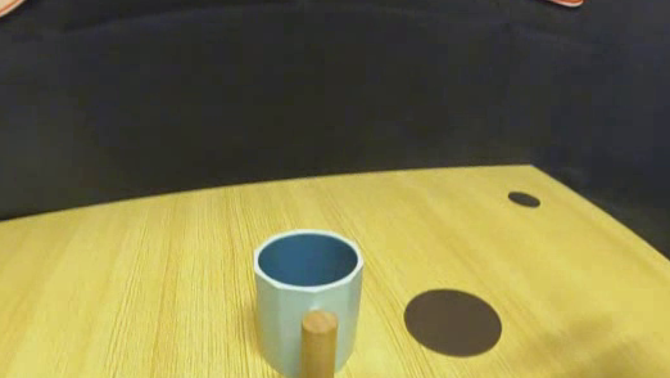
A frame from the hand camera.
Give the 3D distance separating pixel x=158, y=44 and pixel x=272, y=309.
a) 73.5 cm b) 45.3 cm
b)

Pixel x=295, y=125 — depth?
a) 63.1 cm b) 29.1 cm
a)

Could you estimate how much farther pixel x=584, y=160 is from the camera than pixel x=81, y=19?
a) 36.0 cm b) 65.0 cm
a)

